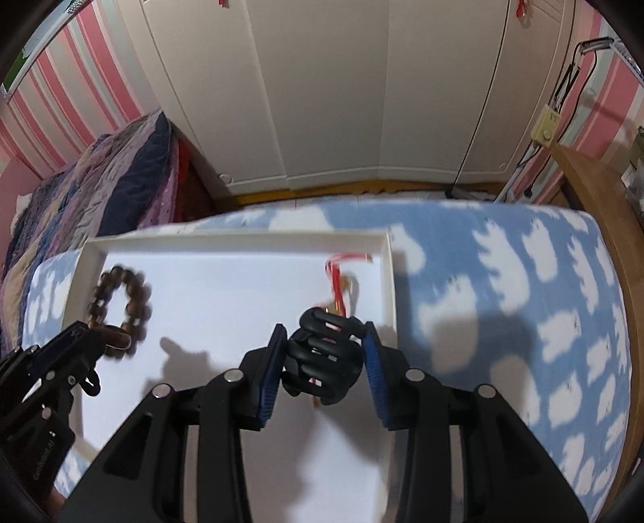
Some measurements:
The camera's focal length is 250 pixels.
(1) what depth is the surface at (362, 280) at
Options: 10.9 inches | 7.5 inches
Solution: 7.5 inches
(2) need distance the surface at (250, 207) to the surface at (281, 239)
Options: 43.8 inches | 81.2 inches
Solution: 43.8 inches
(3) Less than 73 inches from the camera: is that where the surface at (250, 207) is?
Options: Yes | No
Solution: Yes
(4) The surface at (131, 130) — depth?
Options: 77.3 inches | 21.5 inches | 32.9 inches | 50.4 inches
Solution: 32.9 inches
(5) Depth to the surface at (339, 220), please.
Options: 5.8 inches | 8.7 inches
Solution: 8.7 inches
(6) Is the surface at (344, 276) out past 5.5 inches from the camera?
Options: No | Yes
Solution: Yes
